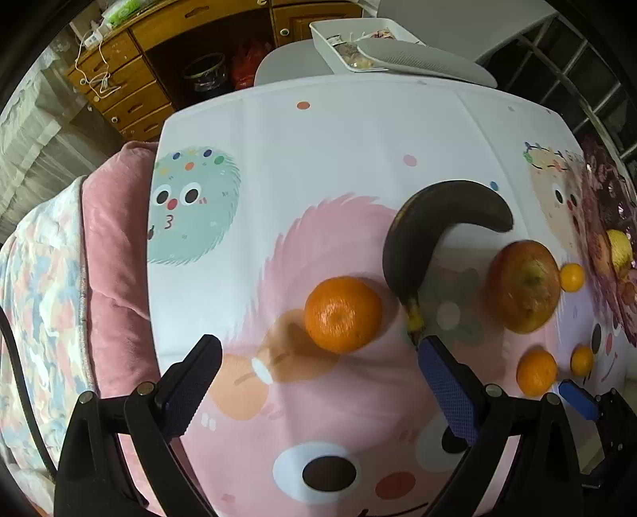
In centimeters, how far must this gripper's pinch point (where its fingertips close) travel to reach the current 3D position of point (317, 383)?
4.7

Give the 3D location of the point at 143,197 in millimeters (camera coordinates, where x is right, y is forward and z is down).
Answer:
(-331, 367, -139)

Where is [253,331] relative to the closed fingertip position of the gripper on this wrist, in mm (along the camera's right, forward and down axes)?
(-43, 30, 7)

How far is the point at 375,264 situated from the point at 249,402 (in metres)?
0.133

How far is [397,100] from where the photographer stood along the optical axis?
0.197 meters

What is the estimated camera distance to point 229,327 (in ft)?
0.530

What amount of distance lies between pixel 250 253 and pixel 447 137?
210 mm

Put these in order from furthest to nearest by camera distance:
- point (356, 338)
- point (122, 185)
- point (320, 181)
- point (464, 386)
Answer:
point (122, 185)
point (320, 181)
point (356, 338)
point (464, 386)

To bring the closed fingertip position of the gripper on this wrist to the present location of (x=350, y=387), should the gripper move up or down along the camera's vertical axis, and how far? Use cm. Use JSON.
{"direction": "down", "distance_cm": 4.4}

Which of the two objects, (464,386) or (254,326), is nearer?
(464,386)

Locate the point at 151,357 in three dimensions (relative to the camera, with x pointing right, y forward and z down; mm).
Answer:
(-281, 326, 148)

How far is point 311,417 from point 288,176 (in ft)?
0.590

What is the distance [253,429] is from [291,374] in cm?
5.5

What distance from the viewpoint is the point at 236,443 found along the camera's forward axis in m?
0.145

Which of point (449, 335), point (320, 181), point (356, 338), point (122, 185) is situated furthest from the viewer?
point (122, 185)

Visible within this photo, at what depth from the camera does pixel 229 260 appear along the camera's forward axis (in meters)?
0.170

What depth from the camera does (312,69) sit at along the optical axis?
0.454m

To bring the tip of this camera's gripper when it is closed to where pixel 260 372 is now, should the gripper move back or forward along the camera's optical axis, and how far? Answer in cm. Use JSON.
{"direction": "forward", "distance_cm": 2.5}

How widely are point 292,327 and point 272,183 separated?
109mm

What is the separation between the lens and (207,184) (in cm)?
18.3

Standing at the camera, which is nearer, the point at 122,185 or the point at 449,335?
the point at 449,335

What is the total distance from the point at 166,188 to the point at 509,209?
0.299 m

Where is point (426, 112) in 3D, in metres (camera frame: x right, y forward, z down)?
(0.111, 0.194, -0.161)

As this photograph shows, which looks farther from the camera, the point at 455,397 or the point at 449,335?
the point at 449,335

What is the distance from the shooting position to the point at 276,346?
159mm

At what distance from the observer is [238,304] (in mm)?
165

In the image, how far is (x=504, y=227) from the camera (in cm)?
15.8
